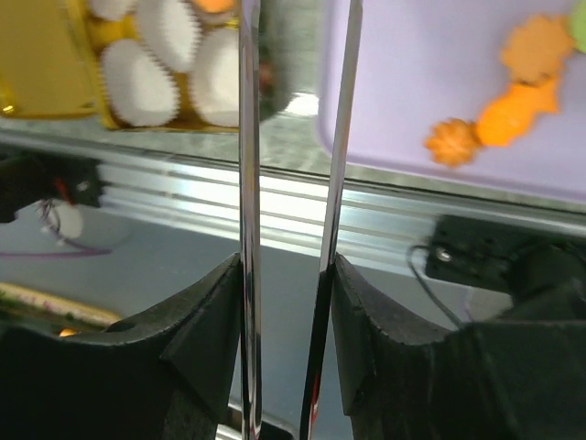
How far from the tips of my gripper is the orange cookie at (x=537, y=46)?
a) 237 millimetres
b) 150 millimetres
c) 375 millimetres
d) 95 millimetres
a)
I want to know the distance between the gripper fingertips and the lilac tray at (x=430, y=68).
a) 222 millimetres
b) 413 millimetres
c) 119 millimetres
a)
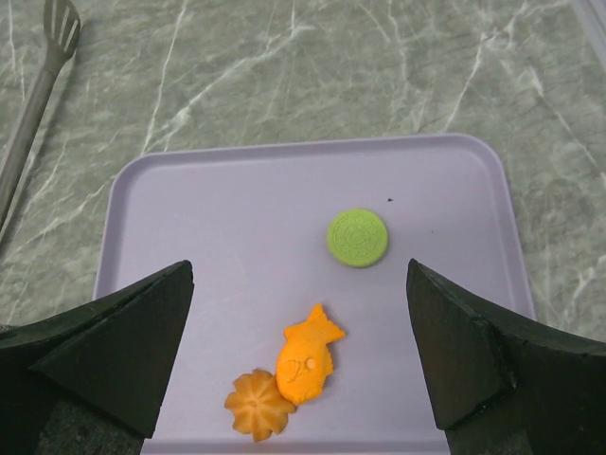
How far from the tips of my gripper is the flower-shaped cookie?
a) 132 millimetres
b) 93 millimetres
a)
I want to know the distance between the gripper fingertips and the lilac plastic tray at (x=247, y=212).
a) 155 millimetres
b) 272 millimetres
c) 50 millimetres
d) 88 millimetres
a)
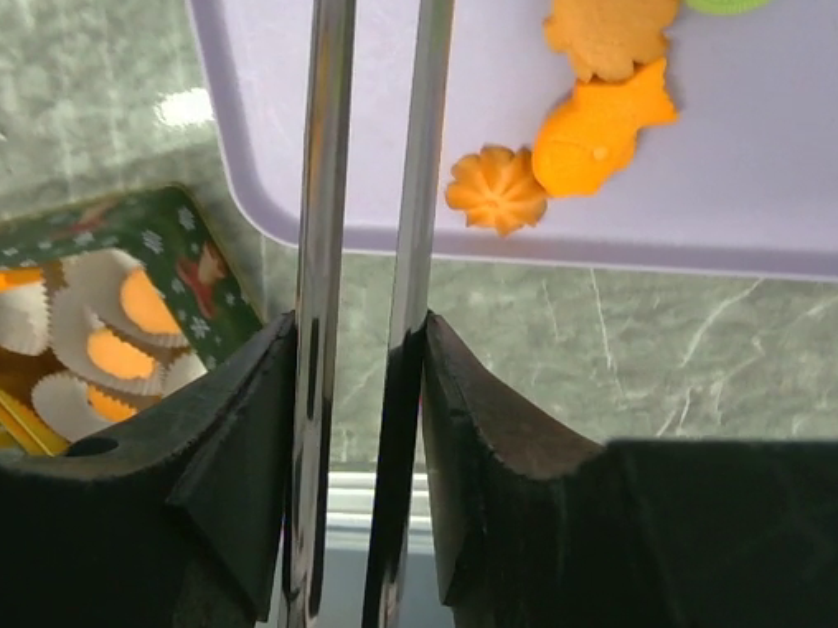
How far from the tips of my gripper is the tray at (x=771, y=180)?
a) 95 millimetres
b) 196 millimetres
c) 831 millimetres
d) 404 millimetres
b)
I want to know the distance between the gripper fingertips and the flower-shaped cookie at (x=612, y=10).
a) 146 millimetres
b) 79 millimetres
a)
